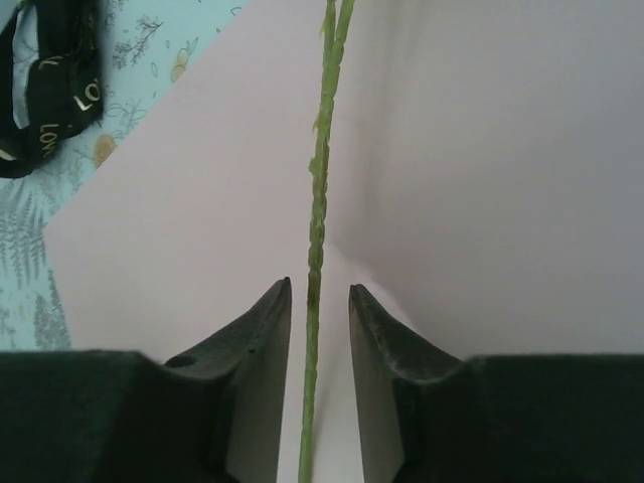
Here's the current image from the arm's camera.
**If the stalk seen at (318,201) were shoved sideways into the ribbon seen at (48,90), which side of the stalk seen at (318,201) would take the hit, right or left, as the camera sees it?**
left

**To give the stalk seen at (318,201) more sideways clearance from the ribbon seen at (48,90), which way should the stalk seen at (318,201) be slid in the image, right or left?**
right

**If each object's y is its pixel distance from the top edge of the image, which is farther from zero, the stalk seen at (318,201) or the ribbon seen at (48,90)?**
the stalk

**Making a collage where they overlap and the real depth order is kept, which of the stalk seen at (318,201) or the ribbon seen at (48,90) goes behind?**
the ribbon

